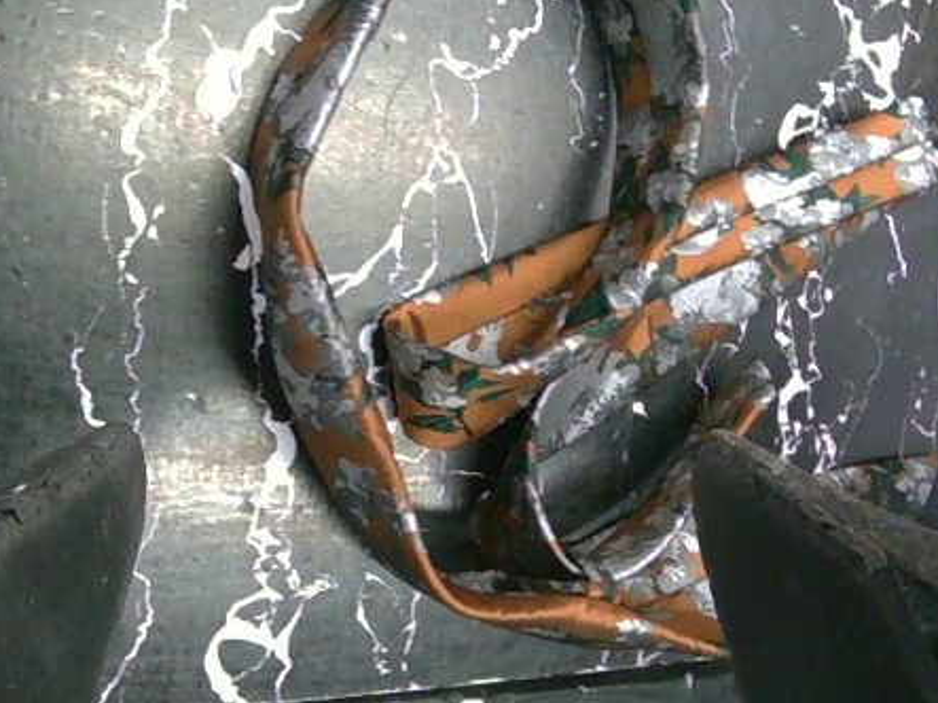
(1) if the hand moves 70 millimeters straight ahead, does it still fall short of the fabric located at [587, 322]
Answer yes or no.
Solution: yes
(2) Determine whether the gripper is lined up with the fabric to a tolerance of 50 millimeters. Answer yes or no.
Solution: no
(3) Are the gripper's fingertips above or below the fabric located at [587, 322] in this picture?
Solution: below
